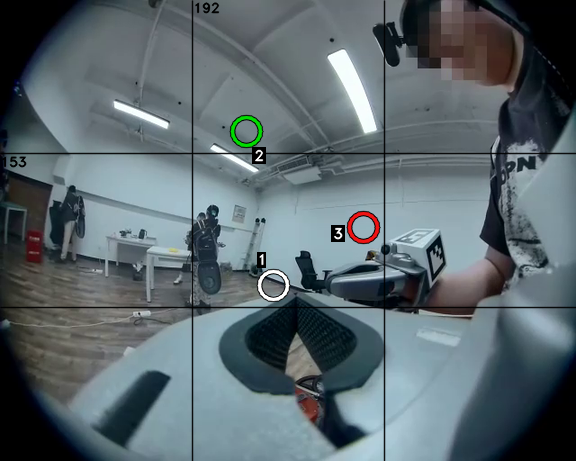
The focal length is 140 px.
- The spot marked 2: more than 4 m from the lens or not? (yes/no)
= no
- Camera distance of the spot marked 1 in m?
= 3.50
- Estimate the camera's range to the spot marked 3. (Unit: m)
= 2.68
